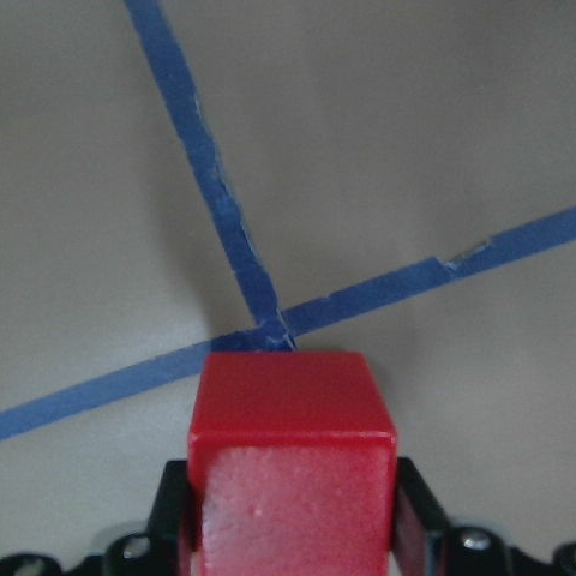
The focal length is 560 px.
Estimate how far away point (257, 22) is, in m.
0.152
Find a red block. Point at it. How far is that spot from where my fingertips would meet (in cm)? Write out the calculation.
Where the fingertips would meet: pixel (287, 489), depth ≈ 16.0 cm
Red block: pixel (293, 437), depth ≈ 13.1 cm
Ahead = object depth - fingertip depth = 13.1 - 16.0 = -2.9 cm
Right of the fingertips ≈ -0.1 cm
Down from the fingertips ≈ -2.2 cm
Total distance = √(ahead² + right² + down²) = √((-2.9)² + (-0.1)² + (-2.2)²) = 3.6 cm
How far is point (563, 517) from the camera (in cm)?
19.4
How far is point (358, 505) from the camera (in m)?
0.134
